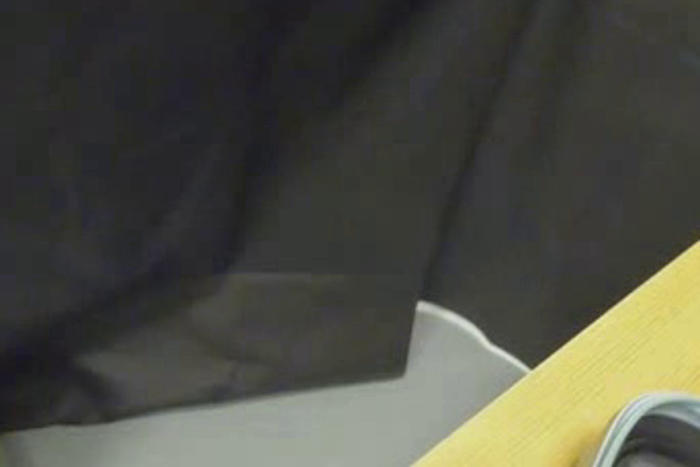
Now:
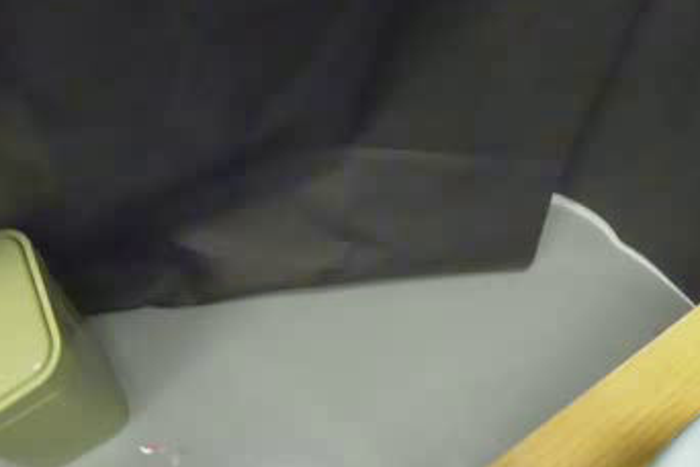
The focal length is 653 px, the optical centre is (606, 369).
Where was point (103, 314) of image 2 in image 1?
[18, 431]
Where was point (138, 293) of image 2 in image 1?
[48, 413]
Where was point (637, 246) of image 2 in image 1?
[506, 347]
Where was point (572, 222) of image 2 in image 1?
[441, 328]
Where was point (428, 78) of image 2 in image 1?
[288, 208]
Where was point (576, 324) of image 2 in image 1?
[450, 421]
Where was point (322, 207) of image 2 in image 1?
[206, 327]
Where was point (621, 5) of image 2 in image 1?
[456, 127]
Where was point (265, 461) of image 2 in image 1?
out of view
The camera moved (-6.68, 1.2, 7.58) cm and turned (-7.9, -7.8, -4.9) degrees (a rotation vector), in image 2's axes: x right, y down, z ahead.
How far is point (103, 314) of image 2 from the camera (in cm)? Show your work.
In image 1: (18, 431)
Lens distortion: too large to triangulate
Estimated depth ≈ 72.3 cm
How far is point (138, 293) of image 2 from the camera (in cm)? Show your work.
In image 1: (48, 413)
Lens distortion: too large to triangulate
Estimated depth ≈ 68.7 cm
